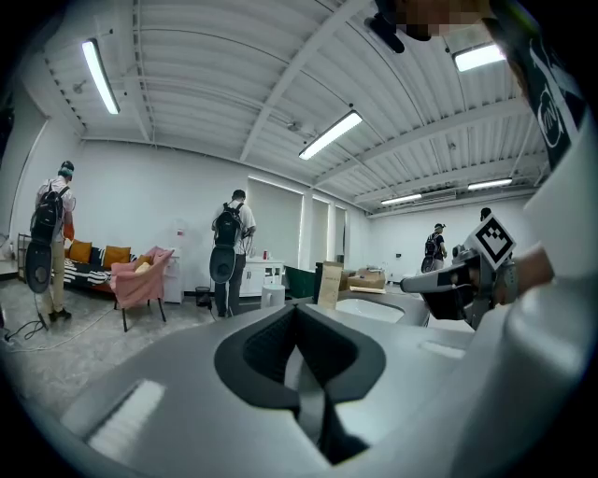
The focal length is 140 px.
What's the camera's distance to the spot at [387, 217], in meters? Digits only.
4.902
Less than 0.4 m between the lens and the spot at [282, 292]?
no
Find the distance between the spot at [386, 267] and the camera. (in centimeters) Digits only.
474.9
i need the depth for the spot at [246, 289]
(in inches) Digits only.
89.4
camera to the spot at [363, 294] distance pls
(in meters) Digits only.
0.747
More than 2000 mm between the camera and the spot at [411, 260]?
yes
